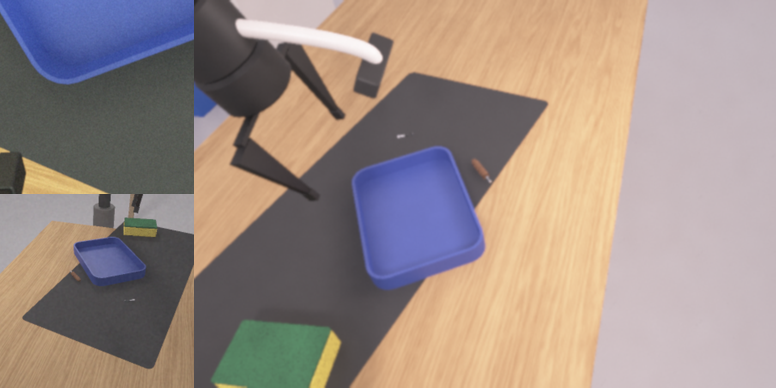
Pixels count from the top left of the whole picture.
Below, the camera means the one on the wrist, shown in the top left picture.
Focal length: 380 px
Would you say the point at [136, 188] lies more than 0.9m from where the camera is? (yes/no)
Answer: no
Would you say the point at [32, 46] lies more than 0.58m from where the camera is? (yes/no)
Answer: no
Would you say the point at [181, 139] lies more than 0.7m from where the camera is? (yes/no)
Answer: no
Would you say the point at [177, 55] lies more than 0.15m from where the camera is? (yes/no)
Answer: yes
